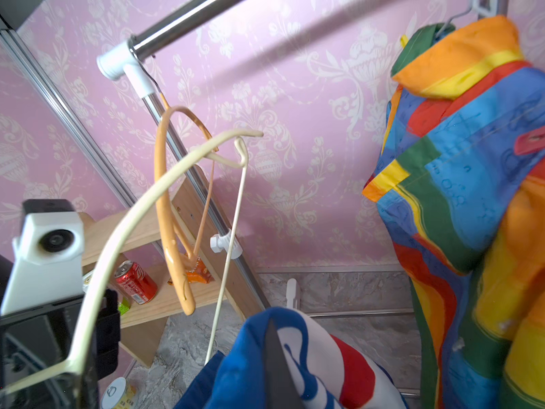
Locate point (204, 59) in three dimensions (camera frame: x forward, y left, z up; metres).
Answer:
(0.520, 0.161, 0.317)

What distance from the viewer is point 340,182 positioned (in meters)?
0.623

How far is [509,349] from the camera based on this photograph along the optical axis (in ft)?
0.621

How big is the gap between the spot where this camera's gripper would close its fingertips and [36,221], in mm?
176

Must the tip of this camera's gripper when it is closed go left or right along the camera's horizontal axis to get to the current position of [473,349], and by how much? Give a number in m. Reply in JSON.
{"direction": "right", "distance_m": 0.184}

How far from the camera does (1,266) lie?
7.84 inches

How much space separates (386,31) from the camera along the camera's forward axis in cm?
42.5

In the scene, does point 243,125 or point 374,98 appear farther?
point 243,125

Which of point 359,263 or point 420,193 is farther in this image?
point 359,263

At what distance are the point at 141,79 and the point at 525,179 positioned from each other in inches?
14.79

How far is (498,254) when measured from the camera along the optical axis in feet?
0.670

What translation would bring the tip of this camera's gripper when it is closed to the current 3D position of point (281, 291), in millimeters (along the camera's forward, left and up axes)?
(688, -33, -226)

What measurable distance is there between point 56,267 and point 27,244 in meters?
0.030

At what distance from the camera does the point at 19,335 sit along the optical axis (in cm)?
14.7

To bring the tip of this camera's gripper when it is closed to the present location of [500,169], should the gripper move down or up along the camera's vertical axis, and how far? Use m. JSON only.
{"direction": "up", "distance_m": 0.074}

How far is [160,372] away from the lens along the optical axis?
698mm

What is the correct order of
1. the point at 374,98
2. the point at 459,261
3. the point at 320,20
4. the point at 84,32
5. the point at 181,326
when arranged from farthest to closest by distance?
the point at 181,326 > the point at 84,32 > the point at 374,98 > the point at 320,20 > the point at 459,261

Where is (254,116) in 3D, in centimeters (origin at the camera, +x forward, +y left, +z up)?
(57.2, 4.6, 20.6)

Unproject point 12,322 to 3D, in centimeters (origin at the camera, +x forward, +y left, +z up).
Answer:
(14.9, 18.3, -7.8)

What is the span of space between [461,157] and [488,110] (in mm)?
39

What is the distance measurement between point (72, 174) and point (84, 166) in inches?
1.85

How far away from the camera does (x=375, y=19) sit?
41.9cm

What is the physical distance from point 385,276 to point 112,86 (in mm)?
943

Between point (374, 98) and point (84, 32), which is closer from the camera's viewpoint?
point (374, 98)

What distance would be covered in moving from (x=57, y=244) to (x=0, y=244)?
660 mm

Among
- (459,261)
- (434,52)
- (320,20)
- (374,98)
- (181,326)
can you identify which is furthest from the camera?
(181,326)

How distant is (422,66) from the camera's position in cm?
21.7
